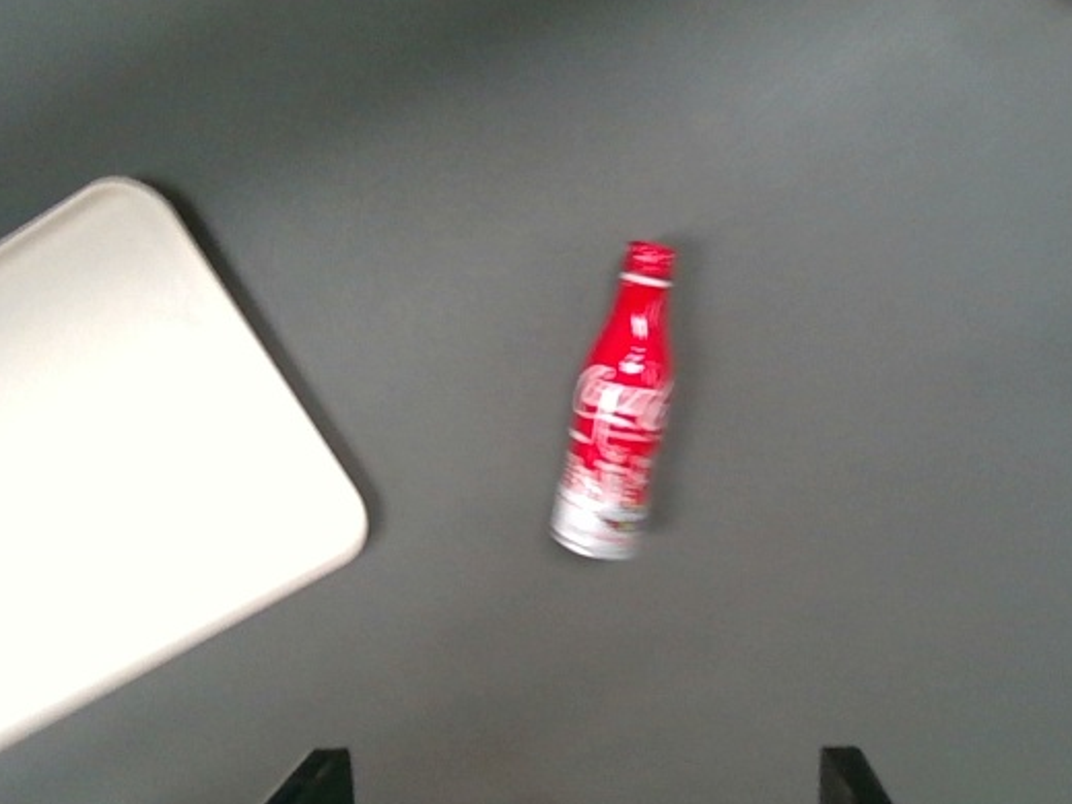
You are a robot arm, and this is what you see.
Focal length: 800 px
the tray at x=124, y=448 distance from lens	51.4 centimetres
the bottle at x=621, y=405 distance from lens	46.3 centimetres
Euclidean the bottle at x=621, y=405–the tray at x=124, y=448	33.0 centimetres
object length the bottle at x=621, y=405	19.2 centimetres
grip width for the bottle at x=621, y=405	5.8 centimetres
